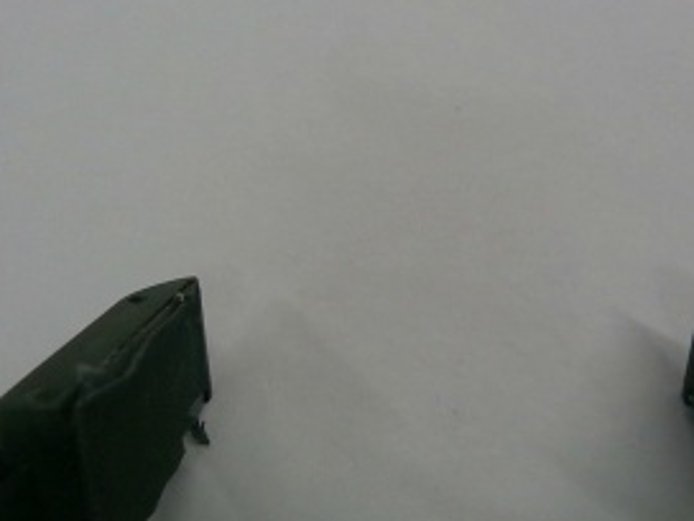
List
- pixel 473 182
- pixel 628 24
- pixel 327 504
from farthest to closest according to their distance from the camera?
pixel 628 24 → pixel 473 182 → pixel 327 504

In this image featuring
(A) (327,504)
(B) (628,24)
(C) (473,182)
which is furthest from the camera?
(B) (628,24)

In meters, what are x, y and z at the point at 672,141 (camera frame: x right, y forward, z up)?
(0.076, 0.123, 0.028)

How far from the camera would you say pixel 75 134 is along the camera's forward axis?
0.452 ft

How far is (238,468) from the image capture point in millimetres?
96

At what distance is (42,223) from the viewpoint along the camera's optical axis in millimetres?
126

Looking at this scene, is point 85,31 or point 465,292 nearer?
point 465,292

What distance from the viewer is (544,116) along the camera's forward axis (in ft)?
0.424

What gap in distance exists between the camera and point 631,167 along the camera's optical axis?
0.393ft

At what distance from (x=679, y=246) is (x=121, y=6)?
15.6 centimetres

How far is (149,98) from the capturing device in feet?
0.465

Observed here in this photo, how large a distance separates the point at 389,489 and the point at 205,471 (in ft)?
0.104

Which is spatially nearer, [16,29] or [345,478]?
[345,478]

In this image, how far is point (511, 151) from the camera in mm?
125

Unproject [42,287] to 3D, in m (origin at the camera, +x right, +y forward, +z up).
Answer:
(-0.061, 0.118, -0.005)

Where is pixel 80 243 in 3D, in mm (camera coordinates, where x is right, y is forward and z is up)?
(-56, 122, 3)

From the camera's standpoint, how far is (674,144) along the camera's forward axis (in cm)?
12.2

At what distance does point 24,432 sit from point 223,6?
13.2 centimetres

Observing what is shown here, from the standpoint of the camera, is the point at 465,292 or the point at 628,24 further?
the point at 628,24

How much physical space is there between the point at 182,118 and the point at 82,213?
0.032 metres

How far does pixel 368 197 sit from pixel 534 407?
0.055 m

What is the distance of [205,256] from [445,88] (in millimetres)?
70

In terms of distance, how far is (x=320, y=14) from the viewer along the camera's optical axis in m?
0.152
